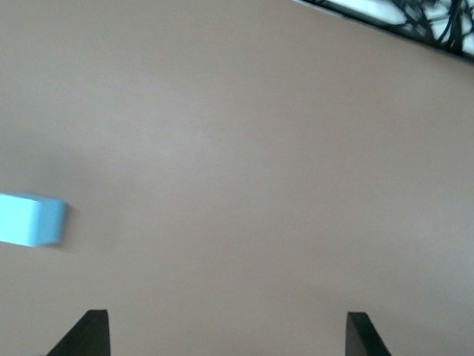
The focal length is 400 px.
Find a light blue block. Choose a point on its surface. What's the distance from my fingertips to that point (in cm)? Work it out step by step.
Where the fingertips would meet: pixel (227, 335), depth ≈ 16.4 cm
Light blue block: pixel (24, 219), depth ≈ 50.9 cm
Ahead = object depth - fingertip depth = 50.9 - 16.4 = 34.5 cm
Right of the fingertips ≈ -28.0 cm
Down from the fingertips ≈ -1.6 cm
Straight-line distance = √(ahead² + right² + down²) = √(34.5² + (-28.0)² + (-1.6)²) = 44.5 cm
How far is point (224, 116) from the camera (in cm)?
55.2
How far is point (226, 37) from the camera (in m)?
0.56
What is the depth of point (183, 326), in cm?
54.8
